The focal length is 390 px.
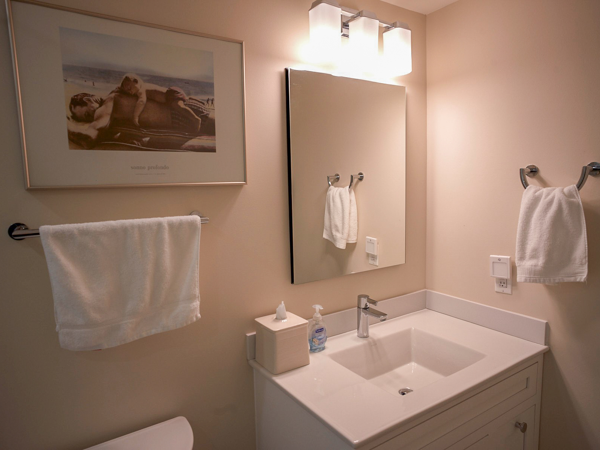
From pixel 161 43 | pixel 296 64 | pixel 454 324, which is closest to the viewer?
pixel 161 43

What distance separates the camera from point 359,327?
1600 mm

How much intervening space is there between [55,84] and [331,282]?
1.14 meters

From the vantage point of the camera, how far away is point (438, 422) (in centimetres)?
113

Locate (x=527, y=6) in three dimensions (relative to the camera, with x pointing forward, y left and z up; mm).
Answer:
(1438, -842, 808)

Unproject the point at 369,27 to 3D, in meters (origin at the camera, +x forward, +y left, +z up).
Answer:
(1.50, -0.27, 0.76)

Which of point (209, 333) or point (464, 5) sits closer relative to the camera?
point (209, 333)

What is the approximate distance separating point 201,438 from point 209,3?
1442mm

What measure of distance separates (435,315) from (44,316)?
61.3 inches

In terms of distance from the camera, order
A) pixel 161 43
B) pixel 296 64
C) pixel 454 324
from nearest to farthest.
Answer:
pixel 161 43 → pixel 296 64 → pixel 454 324

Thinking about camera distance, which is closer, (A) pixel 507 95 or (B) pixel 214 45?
(B) pixel 214 45

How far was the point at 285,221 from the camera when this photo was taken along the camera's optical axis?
4.86 feet

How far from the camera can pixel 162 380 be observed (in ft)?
4.11

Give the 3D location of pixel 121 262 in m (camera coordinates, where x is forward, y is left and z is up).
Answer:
(1.07, 0.49, -0.10)

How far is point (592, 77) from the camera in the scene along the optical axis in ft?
4.26

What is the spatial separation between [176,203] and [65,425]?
701 millimetres

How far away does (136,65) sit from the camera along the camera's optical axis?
3.75ft

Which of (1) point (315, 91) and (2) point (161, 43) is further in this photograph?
(1) point (315, 91)

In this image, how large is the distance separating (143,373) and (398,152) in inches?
52.8

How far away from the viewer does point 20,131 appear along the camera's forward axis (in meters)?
1.01

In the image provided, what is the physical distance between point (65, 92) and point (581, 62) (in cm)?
162

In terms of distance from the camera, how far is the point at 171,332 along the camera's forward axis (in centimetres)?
126

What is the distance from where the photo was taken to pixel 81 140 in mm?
1080
